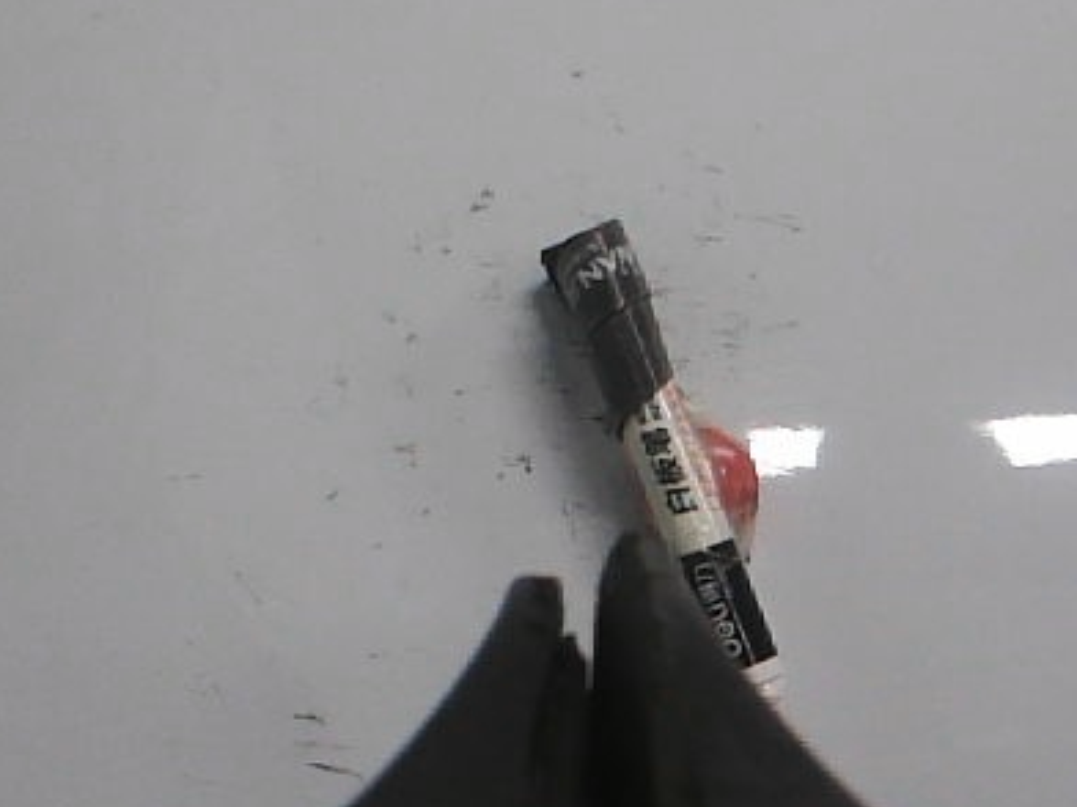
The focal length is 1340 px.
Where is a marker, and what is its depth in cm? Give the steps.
Location: (592, 267)
Edge pixels: (637, 482), (708, 453)
Size in the image = sqrt((708 - 637)**2 + (482 - 453)**2) = 77 px
Actual size ~ 1.8 cm
Distance from the camera = focal length * actual size / size in the image = 1340 * 1.8 / 77 = 31.3 cm
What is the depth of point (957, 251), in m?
0.340
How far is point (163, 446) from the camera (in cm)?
34.4
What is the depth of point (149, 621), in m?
0.338
